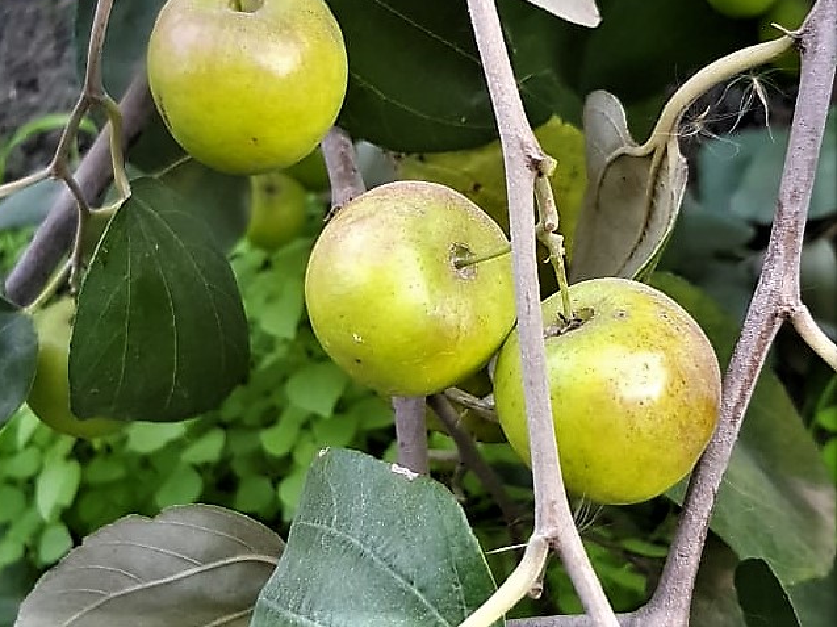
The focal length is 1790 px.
Query: Give the depth of the green apple seen at [618, 391] relative to the camera. Roughly is fine.
Result: 10 inches
Query: How far does the camera sit from the green leaf seen at [157, 316]? Roughly is fine.
Result: 13 inches
Query: Estimate the camera's range to the cluster of fruit seen at [414, 258]. Roughly is fine.
Result: 10 inches
Query: Please report the distance between the lens and point [426, 264]. Roughly is fine.
Result: 10 inches
Query: In terms of distance from the camera, does point [358, 229] exceed point [45, 359]? Return a boolean.
Result: false
Query: Kindly provide the distance between the green leaf seen at [157, 316] and the cluster of fruit seen at [414, 258]. Roughly is fine.
Result: 4 inches
Query: the depth at point [806, 490]? Roughly is fine.
Result: 14 inches
